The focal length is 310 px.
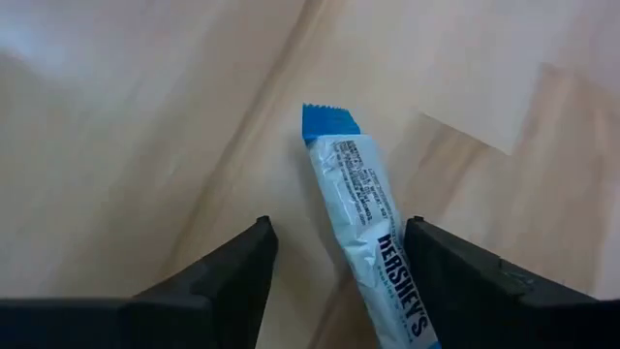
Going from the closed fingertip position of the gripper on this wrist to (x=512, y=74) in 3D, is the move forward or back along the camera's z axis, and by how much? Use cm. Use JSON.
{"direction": "forward", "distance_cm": 2.0}

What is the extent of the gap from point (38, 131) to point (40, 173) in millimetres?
15

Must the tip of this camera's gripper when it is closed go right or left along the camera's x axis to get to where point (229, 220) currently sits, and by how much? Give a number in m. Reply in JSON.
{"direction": "left", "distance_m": 0.039}

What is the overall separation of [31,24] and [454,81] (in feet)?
0.544

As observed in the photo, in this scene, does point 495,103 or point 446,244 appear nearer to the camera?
point 446,244

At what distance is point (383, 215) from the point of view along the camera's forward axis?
0.097m

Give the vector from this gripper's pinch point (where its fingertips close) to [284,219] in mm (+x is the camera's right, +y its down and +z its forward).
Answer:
(-20, -4, 1)

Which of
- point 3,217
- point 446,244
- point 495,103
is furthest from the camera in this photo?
point 495,103

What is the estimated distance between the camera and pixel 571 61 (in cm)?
13.3

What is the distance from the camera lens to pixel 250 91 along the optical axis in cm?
11.9

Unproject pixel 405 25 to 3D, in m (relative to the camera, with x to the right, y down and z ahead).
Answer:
(0.039, -0.063, 0.130)

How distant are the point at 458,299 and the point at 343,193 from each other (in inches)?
1.58

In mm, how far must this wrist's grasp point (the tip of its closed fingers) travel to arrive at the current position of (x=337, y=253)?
8

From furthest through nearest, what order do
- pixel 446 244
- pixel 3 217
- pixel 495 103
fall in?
pixel 495 103, pixel 3 217, pixel 446 244

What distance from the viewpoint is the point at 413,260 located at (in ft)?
0.325

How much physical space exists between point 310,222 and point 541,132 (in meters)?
0.100

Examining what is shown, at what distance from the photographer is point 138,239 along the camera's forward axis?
0.106 m

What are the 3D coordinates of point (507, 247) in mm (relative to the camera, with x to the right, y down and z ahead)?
(72, 26, 115)

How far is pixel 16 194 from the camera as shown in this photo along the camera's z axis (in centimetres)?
10.6

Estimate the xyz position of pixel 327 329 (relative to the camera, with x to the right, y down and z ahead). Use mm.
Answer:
(5, 51, 105)

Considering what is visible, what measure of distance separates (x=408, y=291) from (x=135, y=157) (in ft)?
0.336

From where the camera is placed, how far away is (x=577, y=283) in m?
0.114

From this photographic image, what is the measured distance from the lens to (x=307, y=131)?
3.82 inches

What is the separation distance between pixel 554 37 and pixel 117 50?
18.1 cm

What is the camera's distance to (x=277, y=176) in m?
0.114

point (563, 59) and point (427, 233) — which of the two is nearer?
point (427, 233)
